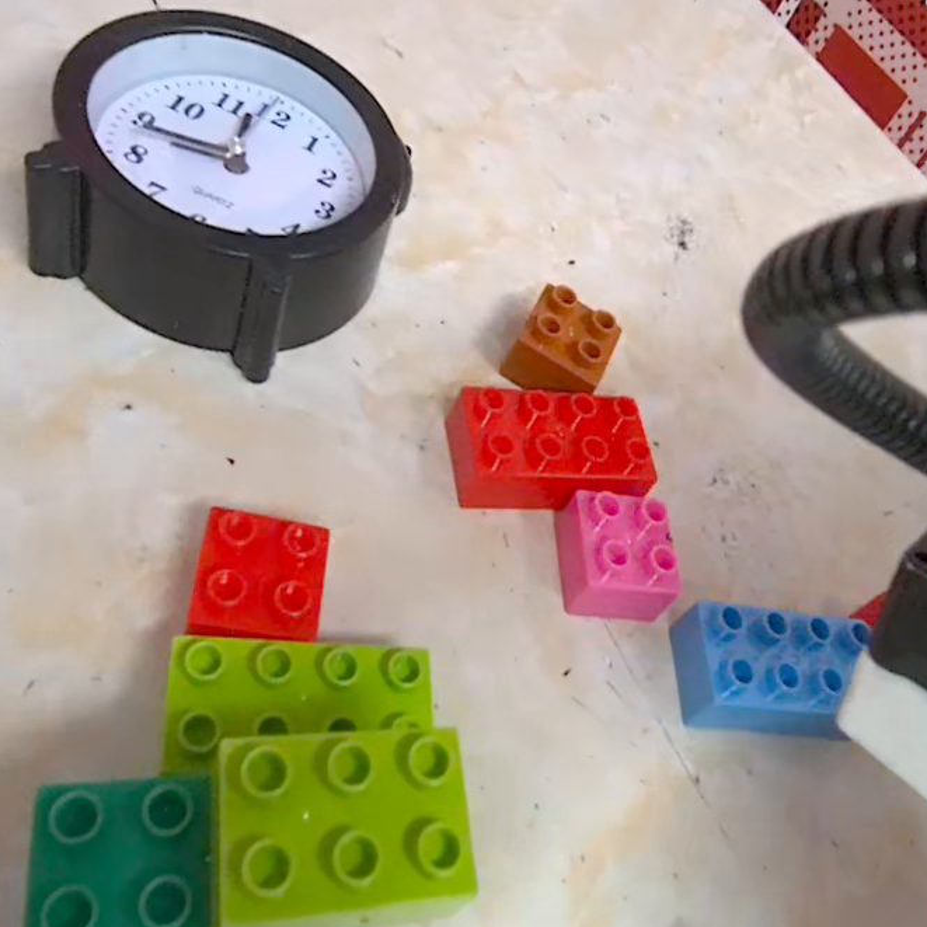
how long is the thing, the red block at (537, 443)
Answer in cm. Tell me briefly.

Around 6.7 centimeters long.

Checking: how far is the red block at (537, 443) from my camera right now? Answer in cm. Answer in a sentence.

I'd estimate 29.3 centimeters.

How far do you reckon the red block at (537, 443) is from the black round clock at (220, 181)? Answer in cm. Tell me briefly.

About 12.6 centimeters apart.

